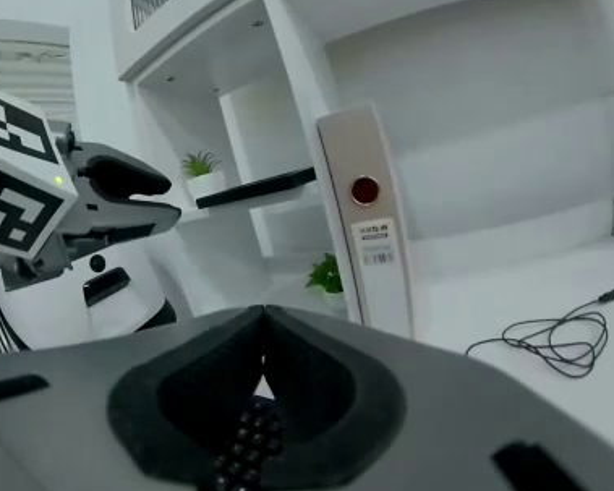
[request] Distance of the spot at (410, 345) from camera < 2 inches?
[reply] nope
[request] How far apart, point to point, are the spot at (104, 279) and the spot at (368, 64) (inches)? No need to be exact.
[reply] My estimate is 37 inches.
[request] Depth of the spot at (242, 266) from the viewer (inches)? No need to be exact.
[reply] Around 21 inches.
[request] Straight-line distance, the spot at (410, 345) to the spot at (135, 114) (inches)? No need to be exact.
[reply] It's about 18 inches.
